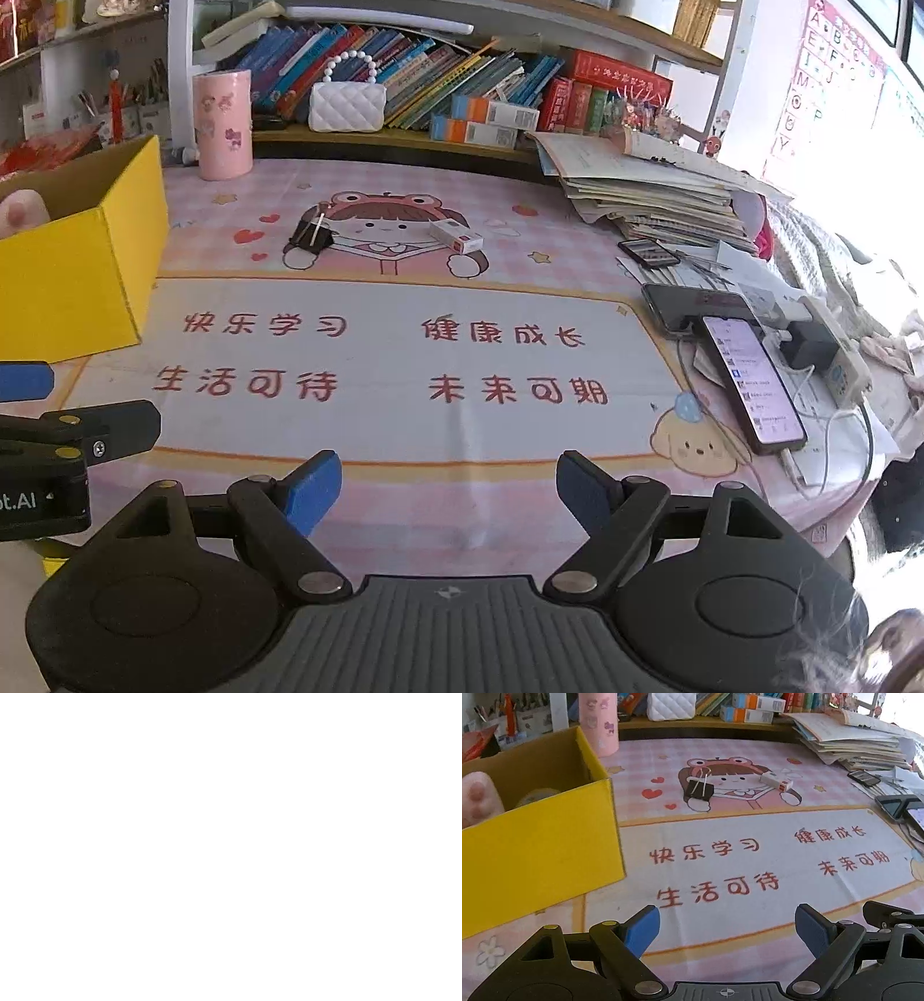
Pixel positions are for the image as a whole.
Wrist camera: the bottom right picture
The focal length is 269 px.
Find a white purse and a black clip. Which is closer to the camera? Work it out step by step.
White purse: pixel (671, 702), depth ≈ 59.5 cm
Black clip: pixel (699, 790), depth ≈ 41.4 cm
Comparison: 41.4 < 59.5
Closer: black clip
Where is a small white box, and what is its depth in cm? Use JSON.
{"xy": [777, 782], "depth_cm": 46.9}
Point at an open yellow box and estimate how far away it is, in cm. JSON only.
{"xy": [529, 840], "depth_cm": 17.6}
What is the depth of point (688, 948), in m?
0.222
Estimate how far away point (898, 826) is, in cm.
44.2
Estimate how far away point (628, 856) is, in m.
0.300
